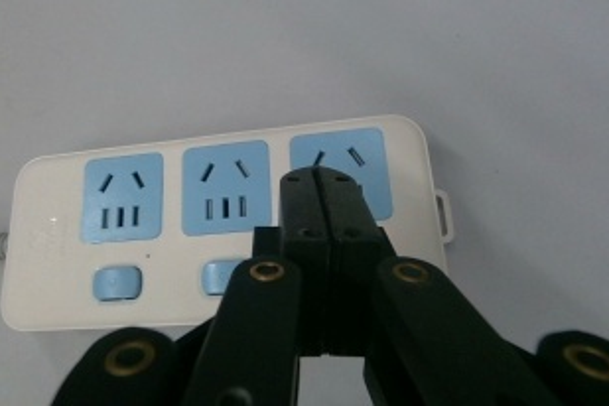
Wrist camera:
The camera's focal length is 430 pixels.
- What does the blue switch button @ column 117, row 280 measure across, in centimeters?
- 1.2 cm
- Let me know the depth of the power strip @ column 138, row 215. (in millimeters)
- 163 mm
